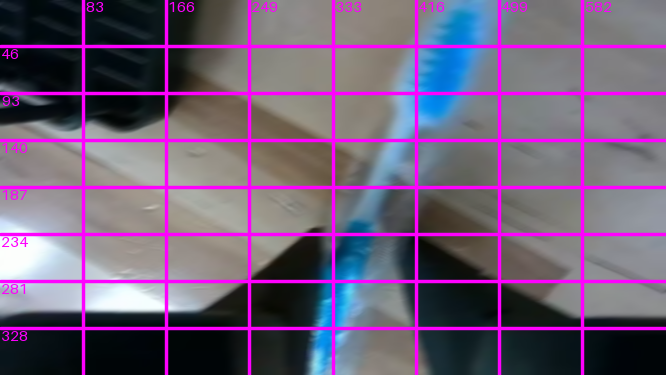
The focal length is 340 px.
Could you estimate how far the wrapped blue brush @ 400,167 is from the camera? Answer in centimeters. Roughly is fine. 9 cm
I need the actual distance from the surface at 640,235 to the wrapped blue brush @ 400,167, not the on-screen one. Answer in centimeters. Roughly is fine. 6 cm
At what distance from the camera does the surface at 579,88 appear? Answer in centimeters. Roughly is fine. 8 cm
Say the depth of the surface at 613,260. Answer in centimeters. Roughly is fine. 9 cm
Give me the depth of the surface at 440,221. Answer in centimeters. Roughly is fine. 9 cm
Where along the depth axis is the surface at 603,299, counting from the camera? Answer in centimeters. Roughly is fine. 9 cm
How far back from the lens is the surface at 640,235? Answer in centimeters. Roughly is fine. 8 cm
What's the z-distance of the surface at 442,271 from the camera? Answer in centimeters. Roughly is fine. 8 cm
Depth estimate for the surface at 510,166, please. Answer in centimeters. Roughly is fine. 8 cm
